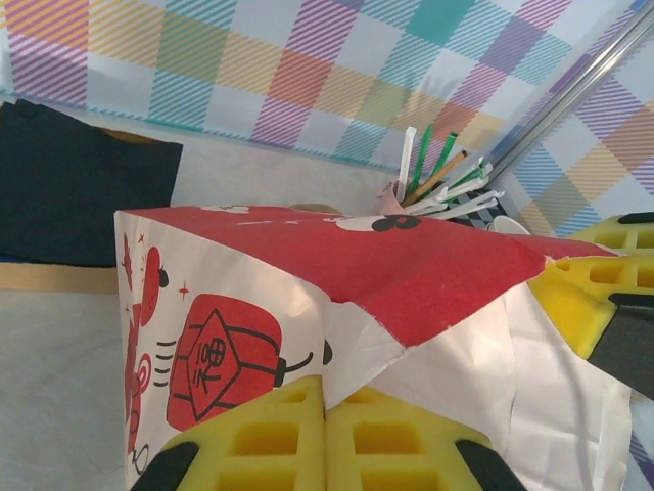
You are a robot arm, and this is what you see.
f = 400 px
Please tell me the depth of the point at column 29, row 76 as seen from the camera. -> 55.5 centimetres.
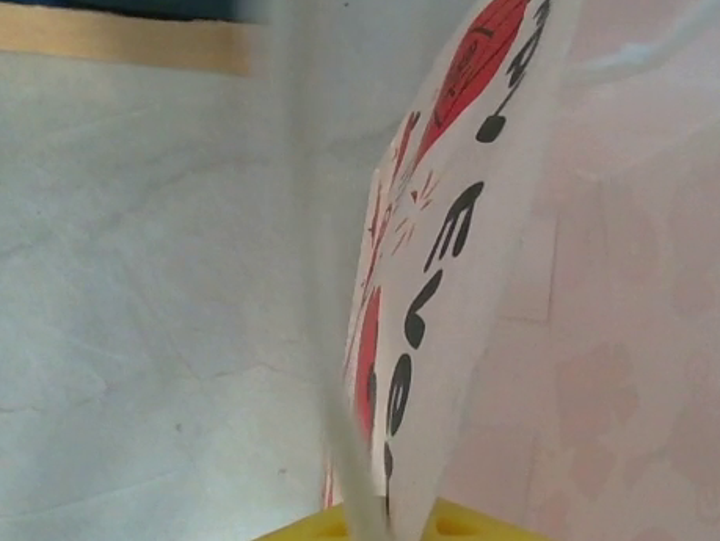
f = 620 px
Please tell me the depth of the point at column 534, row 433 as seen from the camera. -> 33.2 centimetres.
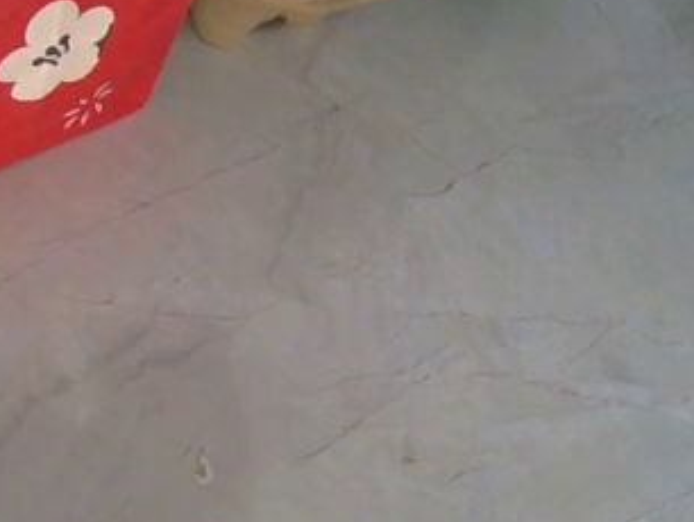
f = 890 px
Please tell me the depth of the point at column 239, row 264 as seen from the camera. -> 30.1 centimetres.
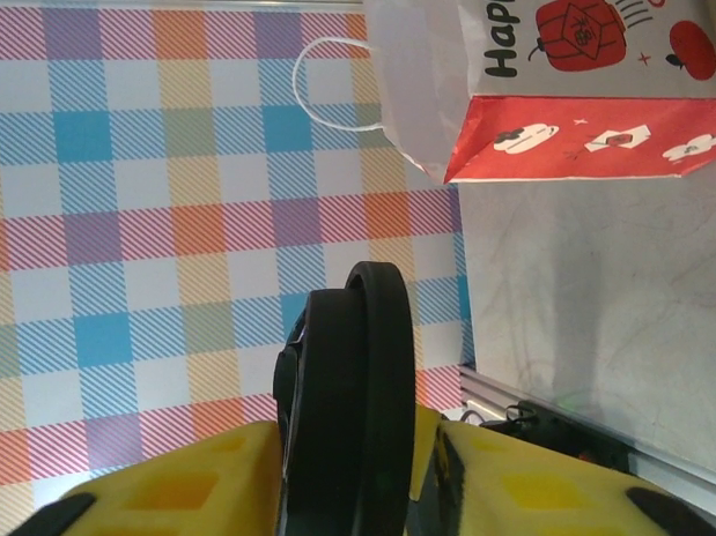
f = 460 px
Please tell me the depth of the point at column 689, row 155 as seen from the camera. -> 35.2 centimetres.
